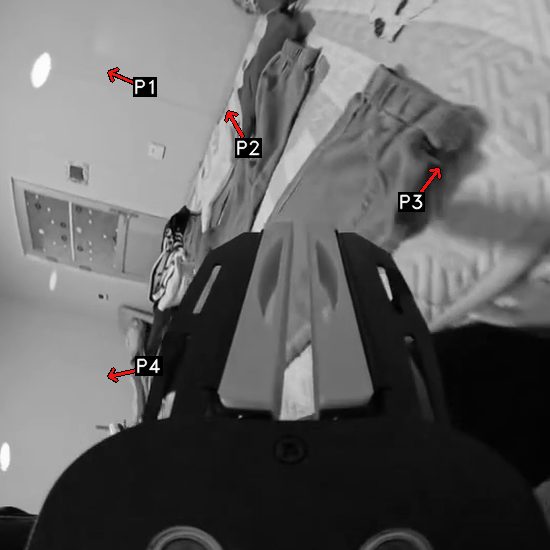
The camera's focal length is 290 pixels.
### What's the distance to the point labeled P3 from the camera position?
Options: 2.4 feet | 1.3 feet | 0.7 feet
0.7 feet

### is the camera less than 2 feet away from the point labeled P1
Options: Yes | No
No

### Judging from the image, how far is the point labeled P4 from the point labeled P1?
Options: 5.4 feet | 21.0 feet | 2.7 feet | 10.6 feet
10.6 feet

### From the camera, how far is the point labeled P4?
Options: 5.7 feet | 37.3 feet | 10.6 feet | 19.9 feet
10.6 feet

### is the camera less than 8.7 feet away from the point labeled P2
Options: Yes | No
Yes

